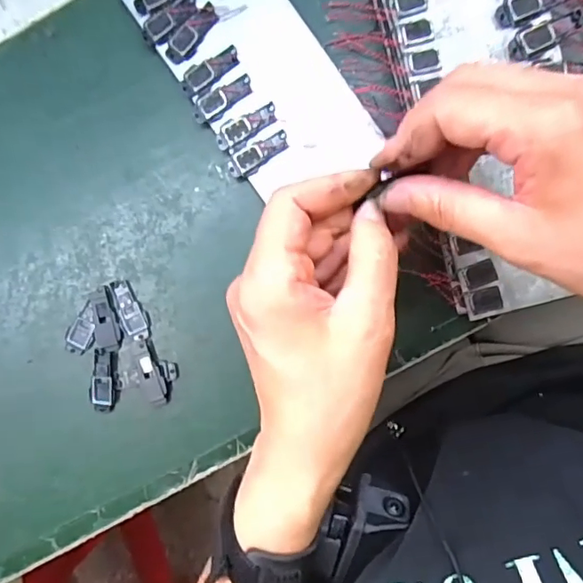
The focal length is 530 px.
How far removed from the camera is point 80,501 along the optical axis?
1.097ft

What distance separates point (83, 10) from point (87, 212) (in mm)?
128

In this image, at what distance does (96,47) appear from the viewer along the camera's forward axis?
0.334m

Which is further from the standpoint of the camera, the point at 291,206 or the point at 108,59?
the point at 108,59

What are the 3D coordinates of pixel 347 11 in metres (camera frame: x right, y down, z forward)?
(0.034, -0.167, 0.313)

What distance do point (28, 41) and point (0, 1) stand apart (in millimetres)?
29

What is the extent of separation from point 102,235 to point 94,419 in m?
0.116

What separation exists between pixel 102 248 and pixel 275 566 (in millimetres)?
211

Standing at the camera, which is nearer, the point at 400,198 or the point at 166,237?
the point at 400,198

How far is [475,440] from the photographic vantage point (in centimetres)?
28.9

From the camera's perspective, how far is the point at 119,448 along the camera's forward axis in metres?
0.332

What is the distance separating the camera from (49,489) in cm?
33.9

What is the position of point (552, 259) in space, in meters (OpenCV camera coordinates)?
(0.096, -0.012, 0.194)

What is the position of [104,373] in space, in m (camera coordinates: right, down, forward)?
(-0.117, 0.052, 0.330)

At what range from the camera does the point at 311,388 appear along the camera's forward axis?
0.699ft

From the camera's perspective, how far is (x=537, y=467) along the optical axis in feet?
0.777

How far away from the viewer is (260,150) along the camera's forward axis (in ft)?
1.037

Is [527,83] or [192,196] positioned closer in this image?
[527,83]

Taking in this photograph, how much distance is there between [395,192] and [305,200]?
3.9 cm

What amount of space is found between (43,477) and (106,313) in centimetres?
11.6

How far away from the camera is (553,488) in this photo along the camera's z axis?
0.218m
